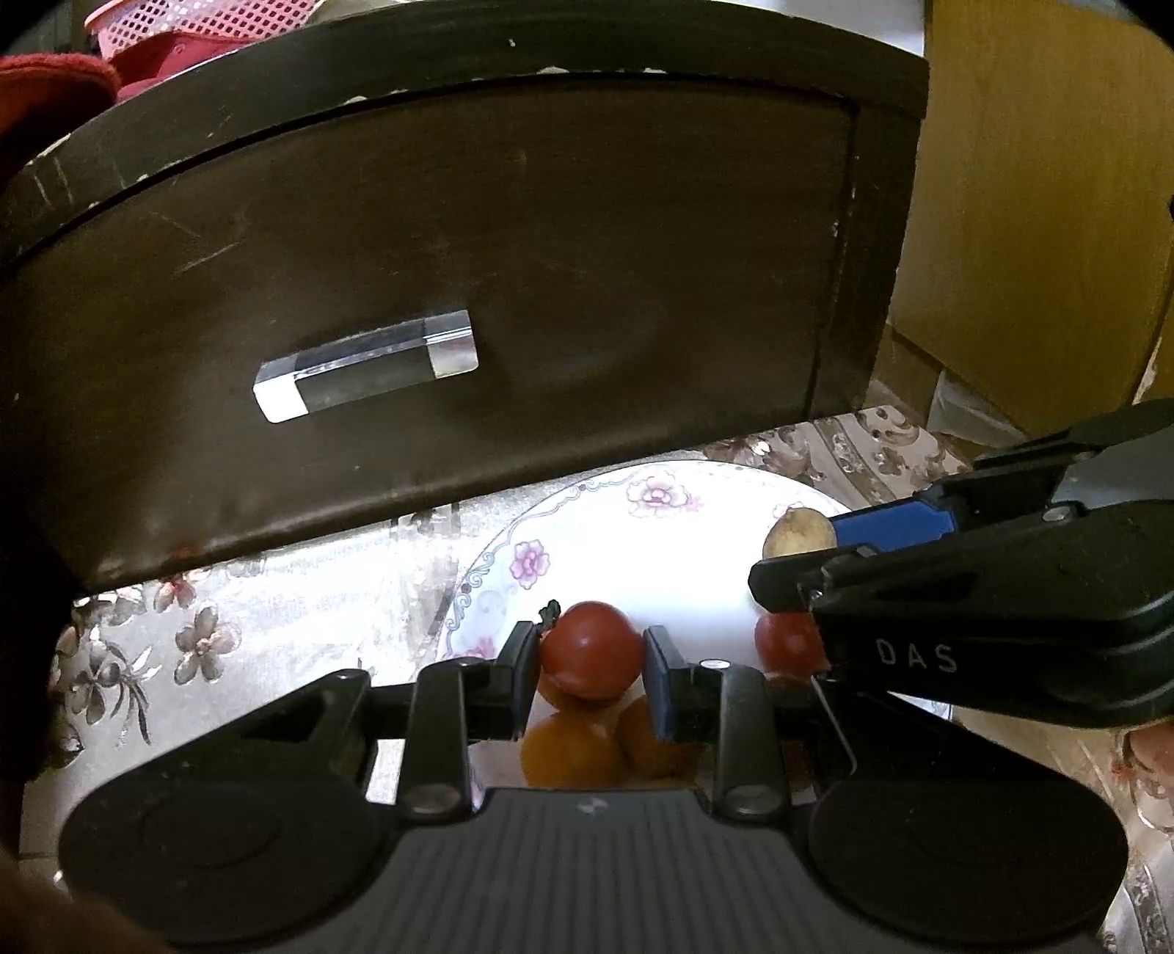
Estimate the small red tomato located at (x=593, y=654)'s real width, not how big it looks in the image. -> 1.0 in
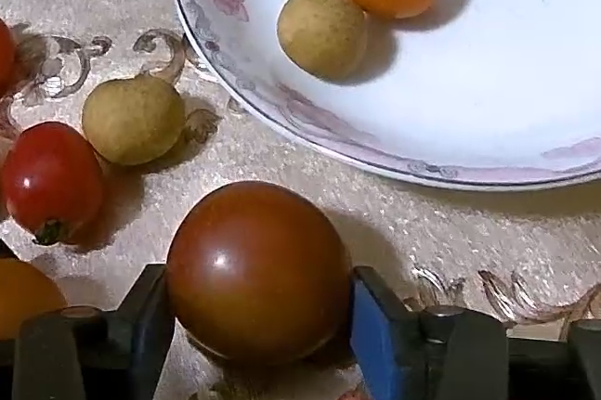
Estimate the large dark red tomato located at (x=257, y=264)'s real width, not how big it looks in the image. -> 1.4 in
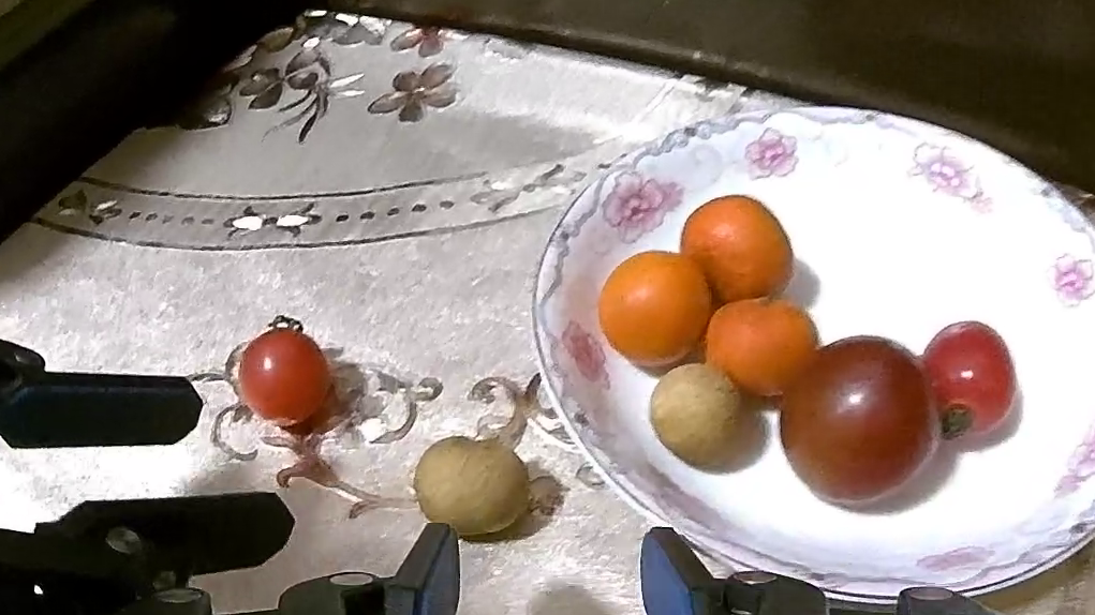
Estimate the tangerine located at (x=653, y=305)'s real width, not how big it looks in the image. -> 1.2 in
